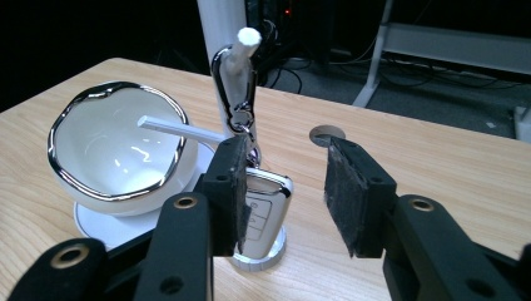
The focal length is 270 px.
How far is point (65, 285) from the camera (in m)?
0.049
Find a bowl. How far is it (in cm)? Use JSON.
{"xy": [122, 166], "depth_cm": 30.3}
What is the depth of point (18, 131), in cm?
44.1
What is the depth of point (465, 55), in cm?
131.0
